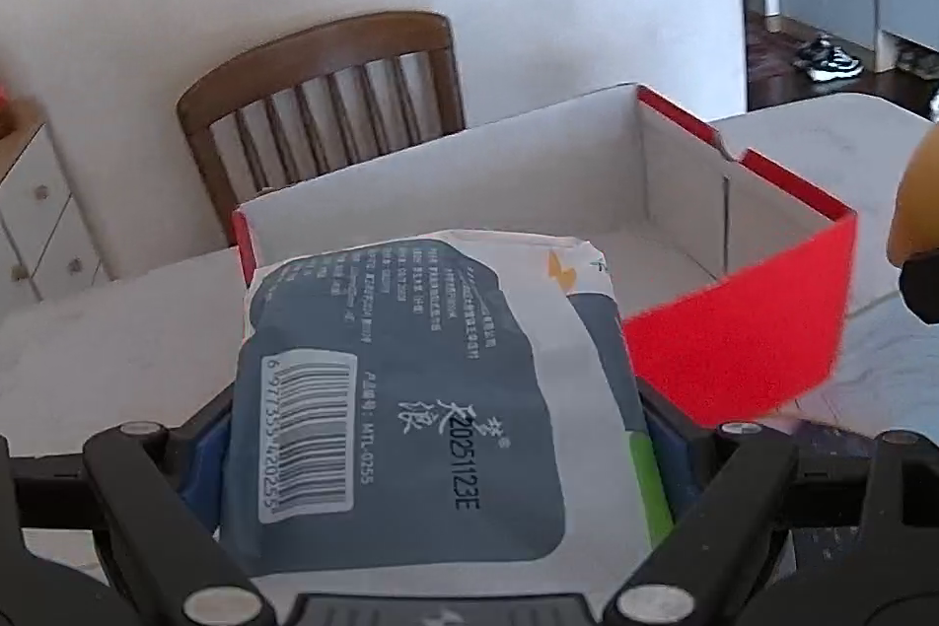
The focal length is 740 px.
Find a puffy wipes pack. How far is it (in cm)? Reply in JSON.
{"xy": [439, 421], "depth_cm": 11.8}
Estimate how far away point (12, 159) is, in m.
0.94
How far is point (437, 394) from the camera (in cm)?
12.3
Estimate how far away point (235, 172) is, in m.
1.14
